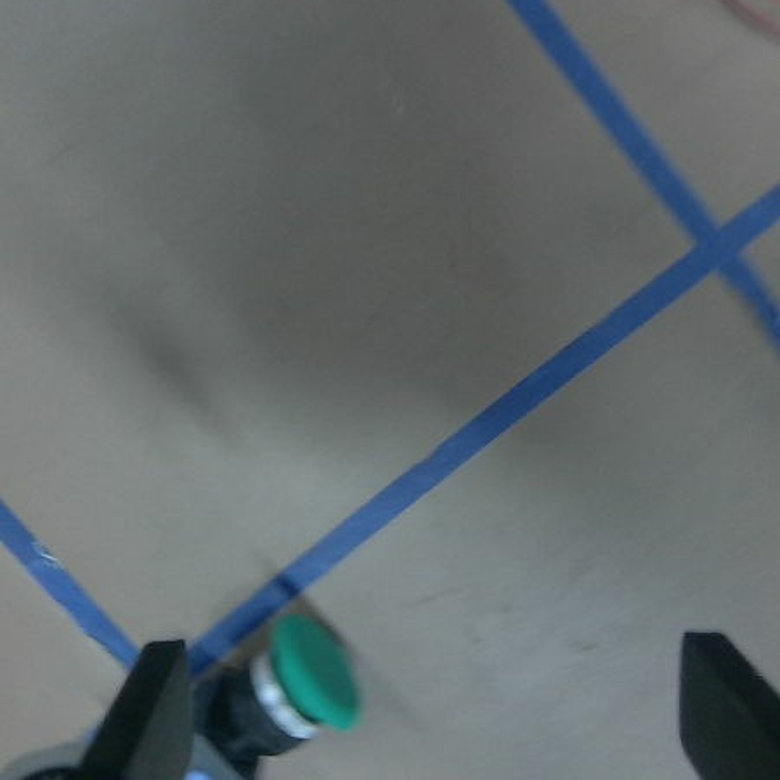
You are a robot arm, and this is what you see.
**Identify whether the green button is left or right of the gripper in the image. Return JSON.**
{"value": "left"}

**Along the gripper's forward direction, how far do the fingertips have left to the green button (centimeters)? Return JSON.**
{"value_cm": 8.3}

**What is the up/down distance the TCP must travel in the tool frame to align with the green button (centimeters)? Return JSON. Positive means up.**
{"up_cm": -4.5}

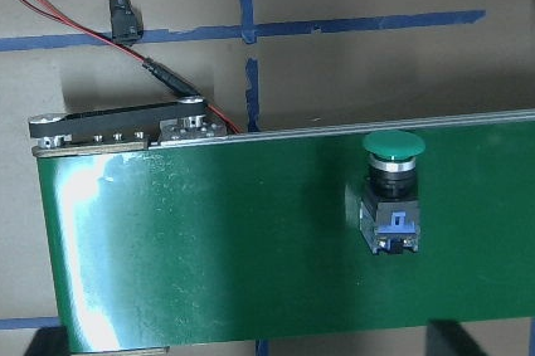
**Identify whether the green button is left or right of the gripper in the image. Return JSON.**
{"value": "right"}

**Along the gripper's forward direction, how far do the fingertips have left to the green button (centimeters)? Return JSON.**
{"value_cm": 22.5}

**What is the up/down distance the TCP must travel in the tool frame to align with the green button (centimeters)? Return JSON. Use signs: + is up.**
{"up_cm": 2.1}

